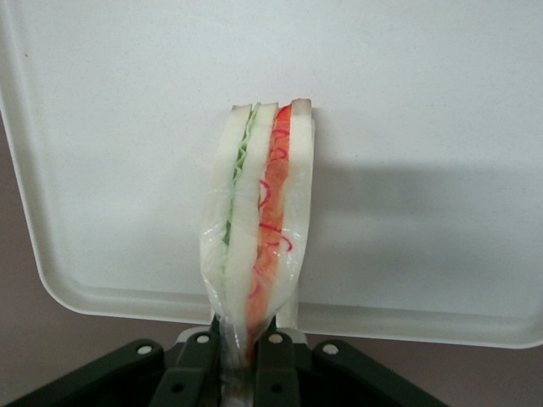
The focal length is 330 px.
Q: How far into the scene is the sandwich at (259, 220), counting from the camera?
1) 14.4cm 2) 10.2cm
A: 1
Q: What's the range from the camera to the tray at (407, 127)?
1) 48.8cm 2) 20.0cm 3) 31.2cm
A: 2
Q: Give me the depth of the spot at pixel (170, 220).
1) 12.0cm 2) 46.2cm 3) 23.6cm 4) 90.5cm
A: 3
